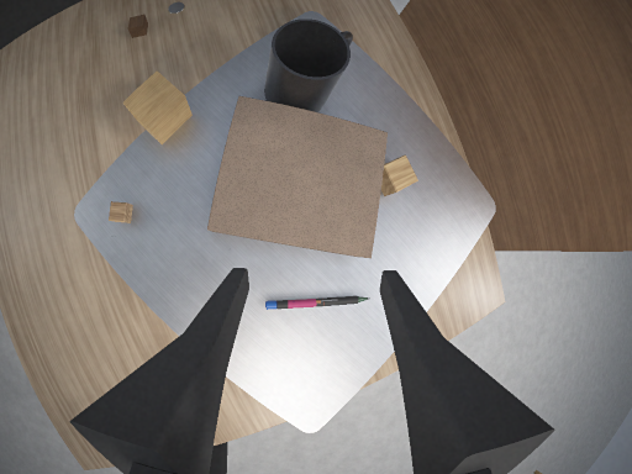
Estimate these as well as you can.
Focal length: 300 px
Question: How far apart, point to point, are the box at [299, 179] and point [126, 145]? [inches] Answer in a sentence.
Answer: Going straight from the box at [299, 179] to point [126, 145] covers 8.5 inches.

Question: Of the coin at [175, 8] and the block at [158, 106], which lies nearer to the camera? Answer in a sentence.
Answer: Checking the coin at [175, 8] against the block at [158, 106], the one with less depth is the block.

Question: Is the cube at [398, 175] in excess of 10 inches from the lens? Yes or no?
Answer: Yes.

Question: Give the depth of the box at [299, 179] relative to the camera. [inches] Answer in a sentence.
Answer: The box at [299, 179] appears at a camera distance of 11.9 inches.

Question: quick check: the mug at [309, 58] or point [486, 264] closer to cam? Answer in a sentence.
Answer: Depth-wise, of the mug at [309, 58] and point [486, 264], the nearer is the mug at [309, 58].

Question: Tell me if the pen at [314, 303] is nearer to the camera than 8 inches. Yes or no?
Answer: No.

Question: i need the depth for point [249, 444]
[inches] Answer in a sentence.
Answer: Judging by eye, point [249, 444] is 45.0 inches from the camera.

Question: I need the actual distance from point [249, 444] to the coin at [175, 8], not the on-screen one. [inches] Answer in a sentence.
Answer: A string stretched from point [249, 444] to the coin at [175, 8] would measure 60.5 inches.

